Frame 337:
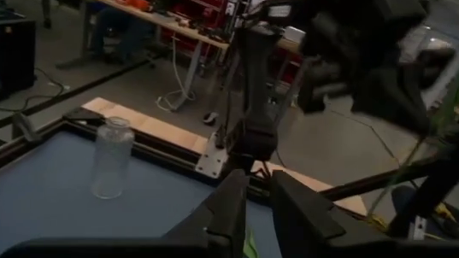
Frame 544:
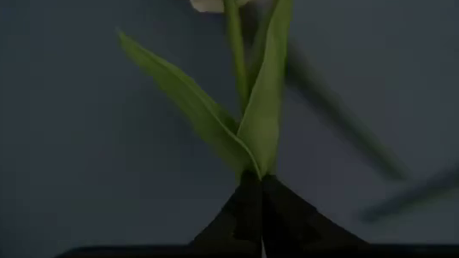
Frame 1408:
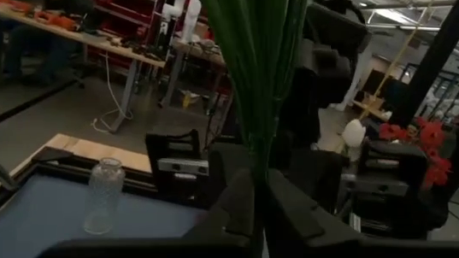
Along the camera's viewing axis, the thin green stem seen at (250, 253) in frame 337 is 44 centimeters out.
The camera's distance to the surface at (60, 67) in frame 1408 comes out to 315 centimeters.
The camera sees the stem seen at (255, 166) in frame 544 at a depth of 10 centimeters.
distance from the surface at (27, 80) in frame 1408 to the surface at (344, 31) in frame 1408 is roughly 364 centimeters
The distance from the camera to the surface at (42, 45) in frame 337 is 304 centimeters.
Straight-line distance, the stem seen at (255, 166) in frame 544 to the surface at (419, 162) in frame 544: 13 centimeters.
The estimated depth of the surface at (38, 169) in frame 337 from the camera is 46 centimeters.
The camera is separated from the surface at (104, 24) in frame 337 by 310 centimeters.
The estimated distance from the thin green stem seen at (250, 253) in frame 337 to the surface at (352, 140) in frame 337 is 364 centimeters.
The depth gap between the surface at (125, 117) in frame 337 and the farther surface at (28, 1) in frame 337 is 307 centimeters.
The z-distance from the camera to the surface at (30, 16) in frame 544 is 13 centimeters.
